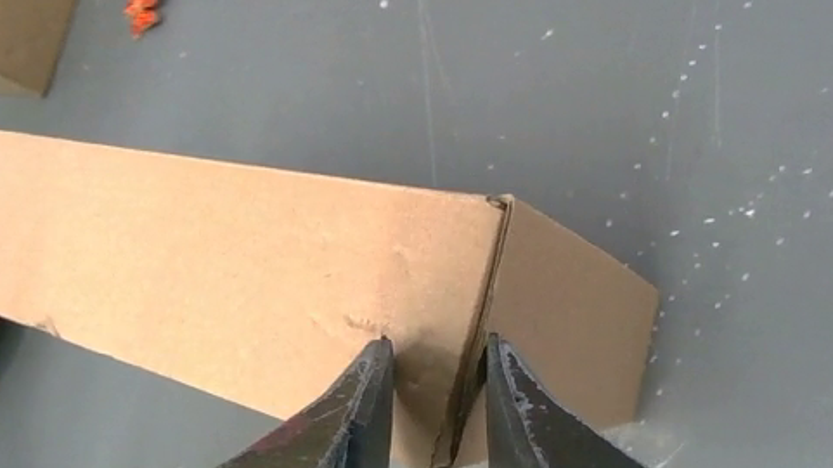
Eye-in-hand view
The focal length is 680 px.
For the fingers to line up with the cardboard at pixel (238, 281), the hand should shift 5.4 cm to the left.
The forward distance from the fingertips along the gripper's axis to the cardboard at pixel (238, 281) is 3.0 cm.
